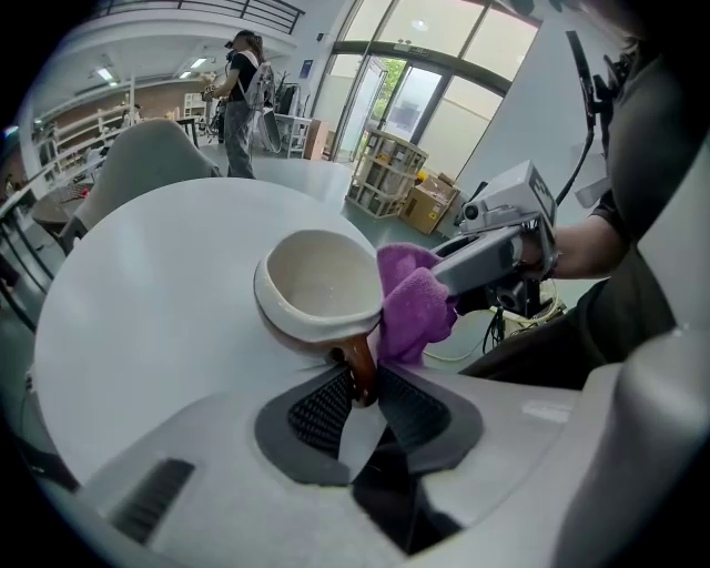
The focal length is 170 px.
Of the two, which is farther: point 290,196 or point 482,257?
point 290,196

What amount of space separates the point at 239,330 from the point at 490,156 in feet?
11.22

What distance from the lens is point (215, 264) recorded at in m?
0.15

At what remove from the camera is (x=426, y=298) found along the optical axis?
0.10 meters

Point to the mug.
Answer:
[320, 283]

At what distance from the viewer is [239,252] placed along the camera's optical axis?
0.576 ft

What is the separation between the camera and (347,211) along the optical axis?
2.00 metres

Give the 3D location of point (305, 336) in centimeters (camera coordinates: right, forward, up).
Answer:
(-2.9, 8.3, -3.0)

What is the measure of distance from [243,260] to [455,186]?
9.549 feet

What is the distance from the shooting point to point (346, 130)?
299.3cm

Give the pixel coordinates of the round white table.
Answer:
[133,334]

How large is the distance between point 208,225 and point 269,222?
0.293 feet

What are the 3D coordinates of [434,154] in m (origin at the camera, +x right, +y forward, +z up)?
(1.336, 2.481, 2.294)

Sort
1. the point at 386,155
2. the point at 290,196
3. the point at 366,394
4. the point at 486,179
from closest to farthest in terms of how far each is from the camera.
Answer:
the point at 366,394 → the point at 290,196 → the point at 386,155 → the point at 486,179

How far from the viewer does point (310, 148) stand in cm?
290.0

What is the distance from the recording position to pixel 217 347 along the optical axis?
11.0cm

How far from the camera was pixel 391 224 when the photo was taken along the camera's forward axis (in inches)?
84.67

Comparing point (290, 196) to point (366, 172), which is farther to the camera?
point (366, 172)

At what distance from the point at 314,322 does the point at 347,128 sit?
14.647 feet
